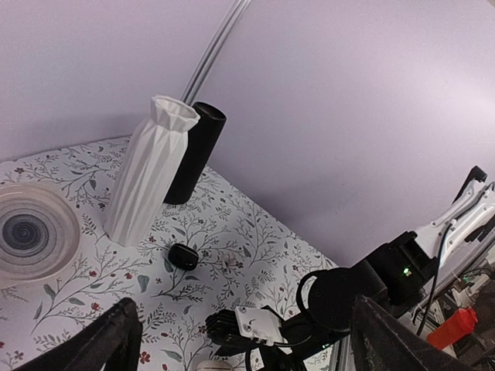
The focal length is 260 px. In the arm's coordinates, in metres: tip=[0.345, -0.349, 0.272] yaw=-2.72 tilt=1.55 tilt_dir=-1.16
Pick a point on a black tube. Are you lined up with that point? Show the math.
Black tube: pixel (203, 135)
Where the gripper would land if lowered straight down: below the picture
Gap right in the picture ≈ -0.041 m
Gap up in the picture ≈ 0.406 m
Picture right, in the arm's axes = (cos(yaw), sin(yaw)) = (cos(-2.72), sin(-2.72)) = (-0.912, -0.409)
Picture up, in the arm's axes = (-sin(yaw), cos(yaw)) = (0.409, -0.912)
Move = gap right × picture right + gap up × picture up = -0.041 × (-0.912, -0.409) + 0.406 × (0.409, -0.912) = (0.203, -0.354) m
New position = tip + move = (0.345, -0.349) + (0.203, -0.354) = (0.548, -0.703) m
Length of the move = √(0.203² + (-0.354)²) = 0.408 m
Lined up (within 0.02 m)? 0.408 ≥ 0.02, so no
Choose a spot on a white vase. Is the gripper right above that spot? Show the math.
White vase: pixel (157, 147)
Where the gripper would land if lowered straight down: below the picture
Gap right in the picture ≈ -0.088 m
Gap up in the picture ≈ 0.241 m
Picture right, in the arm's axes = (cos(yaw), sin(yaw)) = (cos(-2.72), sin(-2.72)) = (-0.912, -0.409)
Picture up, in the arm's axes = (-sin(yaw), cos(yaw)) = (0.409, -0.912)
Move = gap right × picture right + gap up × picture up = -0.088 × (-0.912, -0.409) + 0.241 × (0.409, -0.912) = (0.179, -0.184) m
New position = tip + move = (0.345, -0.349) + (0.179, -0.184) = (0.524, -0.533) m
Length of the move = √(0.179² + (-0.184)²) = 0.257 m
Lined up (within 0.02 m)? 0.257 ≥ 0.02, so no
